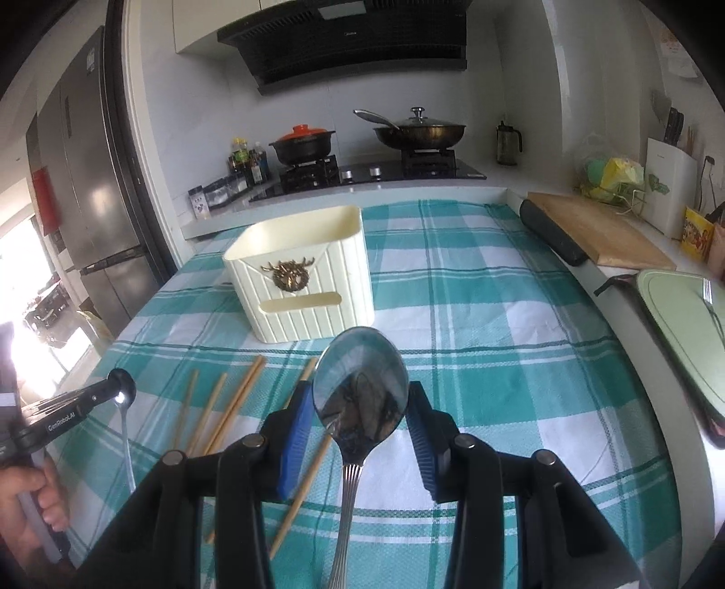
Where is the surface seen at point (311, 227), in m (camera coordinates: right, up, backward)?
(-0.066, 0.122, -0.378)

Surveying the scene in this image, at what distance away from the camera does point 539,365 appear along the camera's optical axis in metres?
0.251

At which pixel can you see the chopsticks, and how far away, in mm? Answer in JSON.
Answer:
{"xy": [236, 399], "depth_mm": 272}

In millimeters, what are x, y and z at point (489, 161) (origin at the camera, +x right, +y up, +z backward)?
(557, 647, -961)

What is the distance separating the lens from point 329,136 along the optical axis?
85.2 cm

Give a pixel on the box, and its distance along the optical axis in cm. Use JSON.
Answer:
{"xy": [304, 277], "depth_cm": 28.3}

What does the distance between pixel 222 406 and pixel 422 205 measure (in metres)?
0.631

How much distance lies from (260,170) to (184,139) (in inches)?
16.08

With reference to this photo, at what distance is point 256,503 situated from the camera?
5.1cm

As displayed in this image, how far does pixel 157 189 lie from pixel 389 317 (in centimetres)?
84.5

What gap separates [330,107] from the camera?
973 millimetres

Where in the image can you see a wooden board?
(598,236)

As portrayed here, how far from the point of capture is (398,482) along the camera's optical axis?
193 millimetres

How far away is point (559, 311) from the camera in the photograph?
30.4cm

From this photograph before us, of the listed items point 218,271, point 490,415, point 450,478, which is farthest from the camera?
point 218,271

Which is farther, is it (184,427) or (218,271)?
(218,271)

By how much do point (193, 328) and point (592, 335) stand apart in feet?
1.917

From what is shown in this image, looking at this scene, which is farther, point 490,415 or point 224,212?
point 224,212

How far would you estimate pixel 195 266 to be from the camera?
0.617 metres

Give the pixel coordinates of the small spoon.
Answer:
(125, 435)

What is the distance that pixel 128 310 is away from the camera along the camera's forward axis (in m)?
1.035

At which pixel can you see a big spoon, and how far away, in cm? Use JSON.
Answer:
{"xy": [360, 385], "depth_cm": 10.9}
